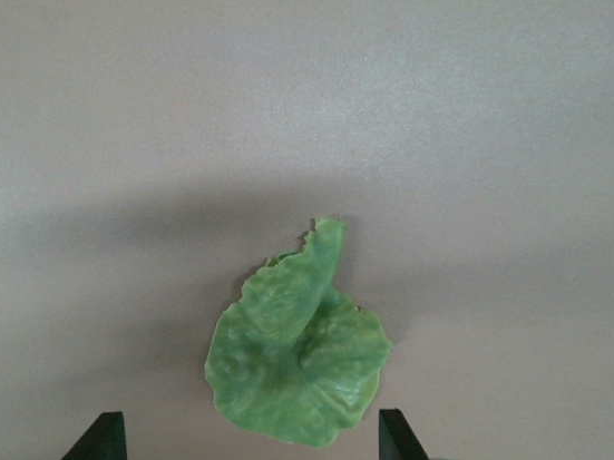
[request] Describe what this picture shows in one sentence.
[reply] A crinkled green leaf, which looks like a piece of lettuce, lies on a plain greyish surface, with the dark tips of a gripper's two fingers at the bottom edge.
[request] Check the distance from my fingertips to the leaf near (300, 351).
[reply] About 9.8 cm from the leaf near (300, 351).
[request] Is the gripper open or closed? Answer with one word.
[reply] Open
